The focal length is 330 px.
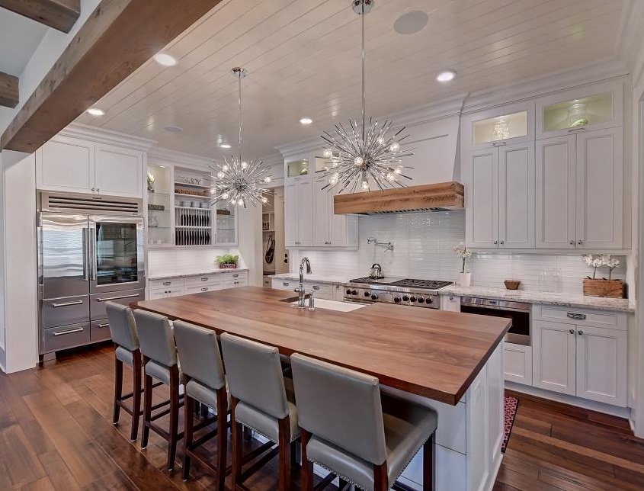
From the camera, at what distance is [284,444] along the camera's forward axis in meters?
1.55

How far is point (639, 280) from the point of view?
2436 mm

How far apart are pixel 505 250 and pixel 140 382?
11.4 feet

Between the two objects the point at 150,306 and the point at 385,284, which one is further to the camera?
the point at 385,284

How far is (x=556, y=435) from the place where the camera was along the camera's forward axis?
247 cm

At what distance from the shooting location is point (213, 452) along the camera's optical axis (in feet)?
7.58

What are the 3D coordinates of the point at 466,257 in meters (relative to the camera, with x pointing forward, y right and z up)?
(3.86, 1.68, -0.14)

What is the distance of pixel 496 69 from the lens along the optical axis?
285 centimetres

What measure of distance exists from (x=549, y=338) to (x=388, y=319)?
1.74 metres

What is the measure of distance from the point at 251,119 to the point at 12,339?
3710 mm

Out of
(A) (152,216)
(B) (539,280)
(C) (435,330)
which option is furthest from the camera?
(A) (152,216)

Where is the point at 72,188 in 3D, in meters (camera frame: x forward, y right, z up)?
(4.21, -3.17, 0.72)

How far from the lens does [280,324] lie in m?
2.14

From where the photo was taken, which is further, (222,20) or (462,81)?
(462,81)

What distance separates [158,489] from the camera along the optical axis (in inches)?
78.0

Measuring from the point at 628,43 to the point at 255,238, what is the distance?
5830 mm

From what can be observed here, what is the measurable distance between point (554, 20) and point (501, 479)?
117 inches

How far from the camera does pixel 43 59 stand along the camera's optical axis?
250 centimetres

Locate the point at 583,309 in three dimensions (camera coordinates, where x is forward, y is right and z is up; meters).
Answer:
(2.78, 2.19, -0.54)

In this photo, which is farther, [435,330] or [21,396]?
[21,396]

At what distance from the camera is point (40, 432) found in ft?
8.45

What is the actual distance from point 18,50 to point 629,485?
17.4ft

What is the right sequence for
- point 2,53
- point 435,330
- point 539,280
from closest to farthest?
point 435,330, point 2,53, point 539,280
